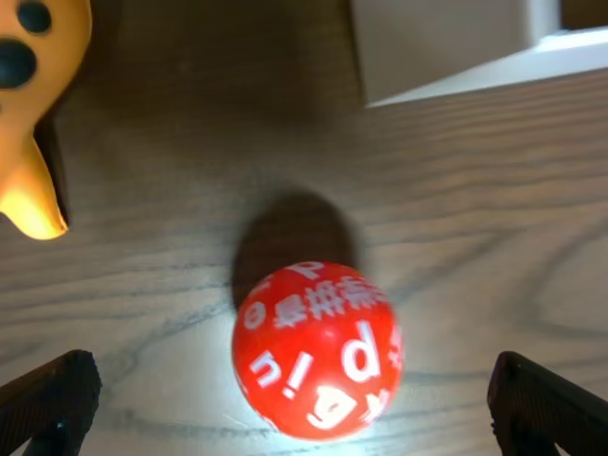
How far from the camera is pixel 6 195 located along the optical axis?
0.454 feet

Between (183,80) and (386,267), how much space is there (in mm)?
119

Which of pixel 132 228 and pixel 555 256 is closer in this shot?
pixel 132 228

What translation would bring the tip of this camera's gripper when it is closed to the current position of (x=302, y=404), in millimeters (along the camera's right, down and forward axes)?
(4, 20, 31)

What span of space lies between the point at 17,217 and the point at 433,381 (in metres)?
0.197

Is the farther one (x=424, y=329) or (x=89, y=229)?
(x=424, y=329)

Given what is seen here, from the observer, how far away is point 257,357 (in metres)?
0.130

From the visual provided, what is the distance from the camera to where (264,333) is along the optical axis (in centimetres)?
13.1

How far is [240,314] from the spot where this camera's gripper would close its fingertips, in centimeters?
5.4

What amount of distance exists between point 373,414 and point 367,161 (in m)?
0.101

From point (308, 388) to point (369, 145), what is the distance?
0.104m

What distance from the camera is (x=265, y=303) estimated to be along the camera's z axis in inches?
5.39

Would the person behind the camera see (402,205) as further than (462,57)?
Yes

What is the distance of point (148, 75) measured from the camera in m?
0.159

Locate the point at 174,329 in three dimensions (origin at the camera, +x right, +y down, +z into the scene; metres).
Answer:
(-0.057, 0.045, 0.179)

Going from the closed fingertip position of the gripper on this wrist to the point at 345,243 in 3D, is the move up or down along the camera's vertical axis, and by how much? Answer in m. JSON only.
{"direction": "up", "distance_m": 0.027}

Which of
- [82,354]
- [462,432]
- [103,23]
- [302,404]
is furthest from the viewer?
[462,432]

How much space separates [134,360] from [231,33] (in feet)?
0.474

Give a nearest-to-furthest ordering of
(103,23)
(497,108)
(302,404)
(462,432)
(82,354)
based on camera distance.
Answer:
(82,354), (302,404), (103,23), (497,108), (462,432)

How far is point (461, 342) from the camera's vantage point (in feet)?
0.672

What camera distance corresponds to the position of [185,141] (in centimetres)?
16.6

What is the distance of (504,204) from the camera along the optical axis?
0.195 meters

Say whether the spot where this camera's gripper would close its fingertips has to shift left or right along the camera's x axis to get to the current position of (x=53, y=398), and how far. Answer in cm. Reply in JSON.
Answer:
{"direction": "left", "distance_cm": 4.4}

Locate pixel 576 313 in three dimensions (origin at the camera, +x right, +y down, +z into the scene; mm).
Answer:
(139, 44, 213)

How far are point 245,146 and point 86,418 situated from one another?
4.48 inches

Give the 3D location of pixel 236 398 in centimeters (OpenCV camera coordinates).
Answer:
(-3.2, 7.9, 19.0)

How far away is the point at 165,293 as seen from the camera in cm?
17.5
